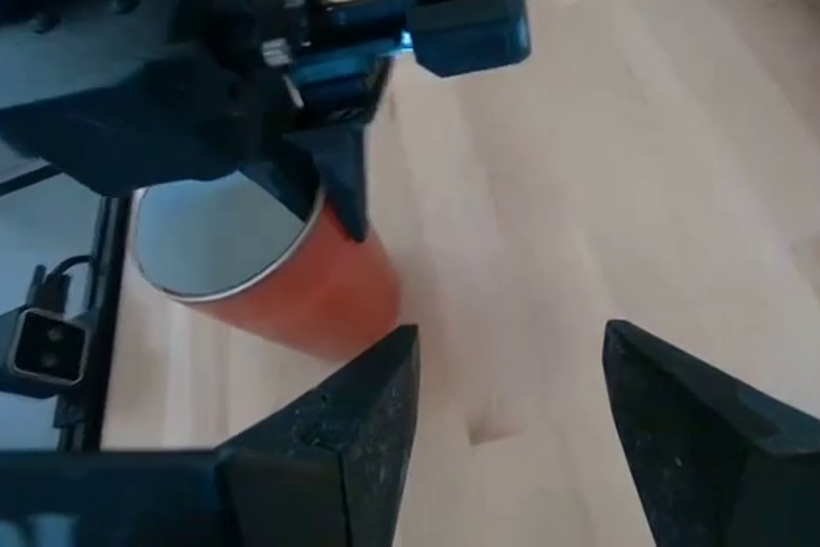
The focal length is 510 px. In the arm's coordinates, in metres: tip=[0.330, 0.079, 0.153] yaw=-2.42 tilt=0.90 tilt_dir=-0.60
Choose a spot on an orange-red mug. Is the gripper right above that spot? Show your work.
Orange-red mug: pixel (267, 268)
Spot straight below the gripper: (585, 462)
Gap right in the image ≈ -0.103 m
Gap up in the image ≈ 0.059 m
Image right, in the arm's axes = (cos(yaw), sin(yaw)) = (cos(-2.42), sin(-2.42)) = (-0.751, -0.661)
Image up, in the arm's axes = (-sin(yaw), cos(yaw)) = (0.661, -0.751)
Move = gap right × image right + gap up × image up = -0.103 × (-0.751, -0.661) + 0.059 × (0.661, -0.751) = (0.116, 0.024) m
Goal = tip + move = (0.330, 0.079) + (0.116, 0.024) = (0.446, 0.103) m
Distance to move = √(0.116² + 0.024²) = 0.118 m
Lined up (within 0.02 m)? 0.118 ≥ 0.02, so no
